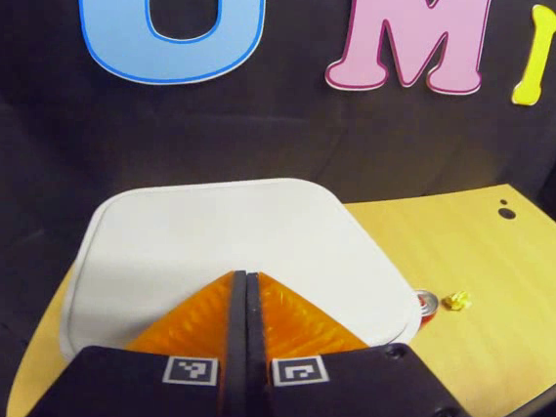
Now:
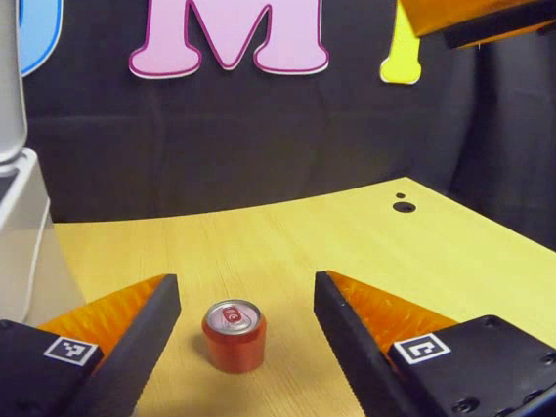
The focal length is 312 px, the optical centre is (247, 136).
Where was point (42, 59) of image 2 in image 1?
[241, 60]
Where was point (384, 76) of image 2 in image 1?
[514, 98]
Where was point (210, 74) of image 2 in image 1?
[389, 89]
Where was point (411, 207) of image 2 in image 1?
[512, 214]
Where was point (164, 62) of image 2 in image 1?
[357, 75]
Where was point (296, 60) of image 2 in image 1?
[458, 82]
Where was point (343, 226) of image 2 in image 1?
[462, 226]
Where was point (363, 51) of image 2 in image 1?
[500, 74]
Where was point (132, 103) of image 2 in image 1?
[320, 108]
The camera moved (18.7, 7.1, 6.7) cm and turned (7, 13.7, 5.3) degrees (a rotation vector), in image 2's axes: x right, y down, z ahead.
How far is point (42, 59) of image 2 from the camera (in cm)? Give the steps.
Same point in image 1: (241, 60)
Lens distortion: too large to triangulate
Estimated depth ≈ 40.5 cm
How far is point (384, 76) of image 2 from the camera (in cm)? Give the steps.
Same point in image 1: (514, 98)
Lens distortion: too large to triangulate
Estimated depth ≈ 63.9 cm
